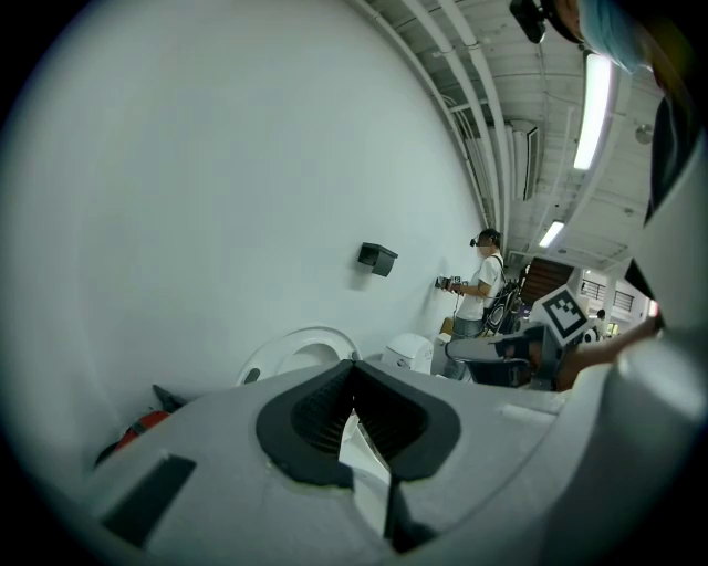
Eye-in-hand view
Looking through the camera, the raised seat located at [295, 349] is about 332 millimeters away.
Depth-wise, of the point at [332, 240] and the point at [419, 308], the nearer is the point at [332, 240].
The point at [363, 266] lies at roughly 867 millimeters from the camera.
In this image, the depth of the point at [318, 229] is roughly 642 millimeters.
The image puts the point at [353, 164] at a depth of 665 millimeters.
